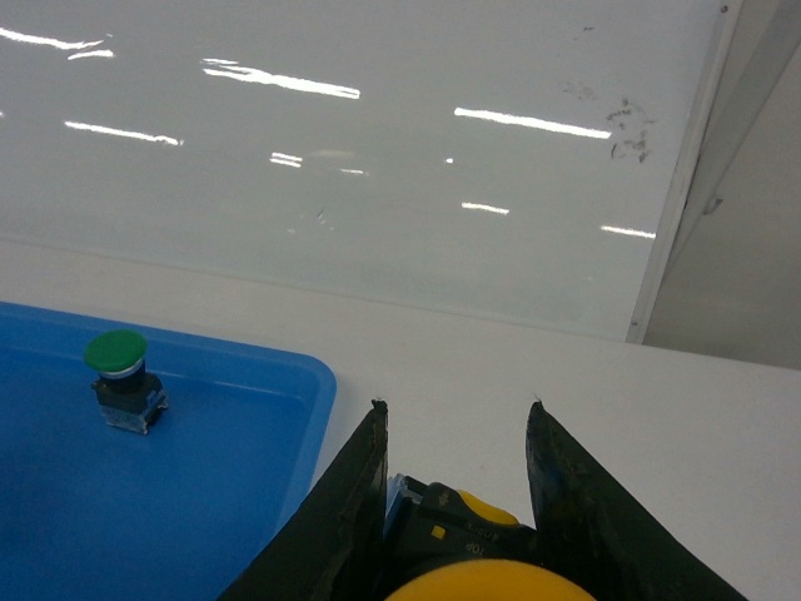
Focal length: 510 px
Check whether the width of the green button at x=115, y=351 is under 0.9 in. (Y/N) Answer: N
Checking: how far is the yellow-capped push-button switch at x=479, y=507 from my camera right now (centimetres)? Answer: 10.3 cm
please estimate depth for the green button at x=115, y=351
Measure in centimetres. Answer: 33.8 cm
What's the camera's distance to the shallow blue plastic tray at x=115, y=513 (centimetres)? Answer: 33.0 cm
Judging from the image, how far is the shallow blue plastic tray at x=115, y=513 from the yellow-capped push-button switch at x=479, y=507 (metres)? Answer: 0.322 m
